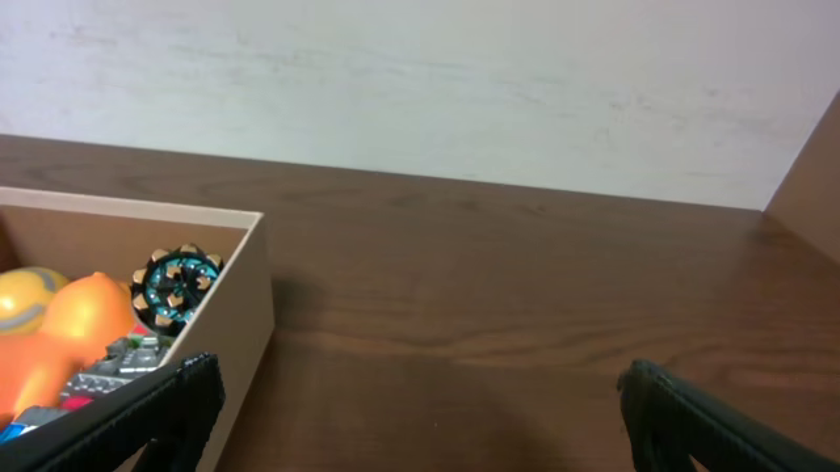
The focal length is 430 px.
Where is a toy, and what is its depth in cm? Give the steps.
Pixel: (176, 277)
Opposite edges: (144, 324), (195, 245)
Size in the image = √((195 − 144)² + (324 − 245)²) = 94 px
True size ≈ 4.8 cm
Distance = focal length × true size / size in the image = 430 × 4.8 / 94 = 22.0 cm
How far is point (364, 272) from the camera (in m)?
0.402
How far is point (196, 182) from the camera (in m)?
0.523
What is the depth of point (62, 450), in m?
0.058
